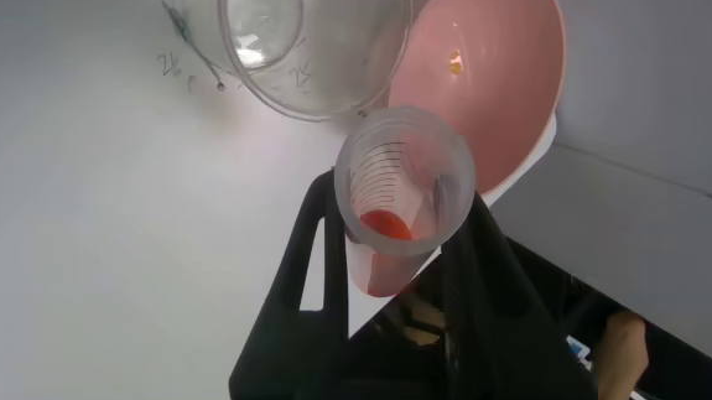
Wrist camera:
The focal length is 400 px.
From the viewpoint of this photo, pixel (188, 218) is 10.4 in away.
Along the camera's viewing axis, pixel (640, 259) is 16.5 in out.
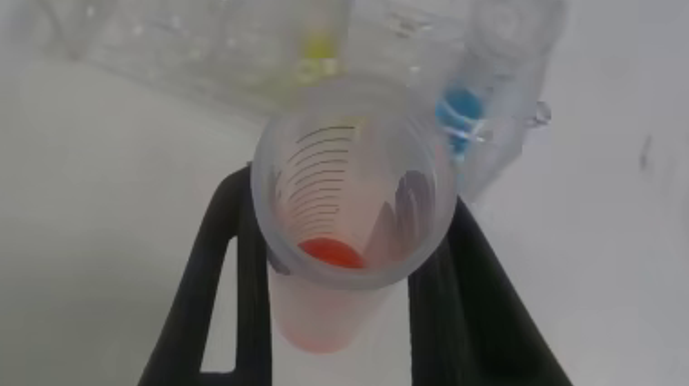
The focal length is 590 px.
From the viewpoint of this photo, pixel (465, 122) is 11.3 in away.
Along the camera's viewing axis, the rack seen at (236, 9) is 13.2 in out.
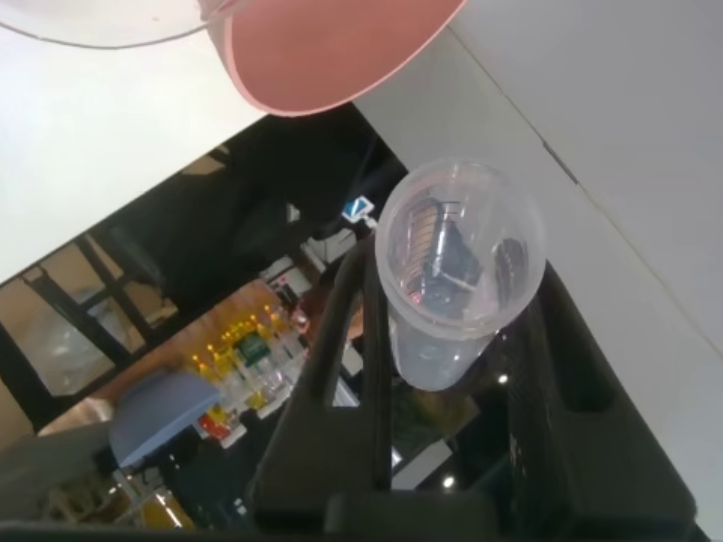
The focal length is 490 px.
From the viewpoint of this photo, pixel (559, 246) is 16.9 in away.
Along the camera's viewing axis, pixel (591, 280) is 16.5 in out.
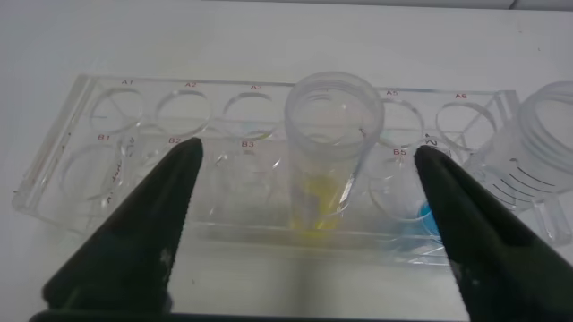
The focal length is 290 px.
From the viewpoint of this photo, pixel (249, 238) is 7.5 in away.
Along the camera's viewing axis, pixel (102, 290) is 2.5 in out.
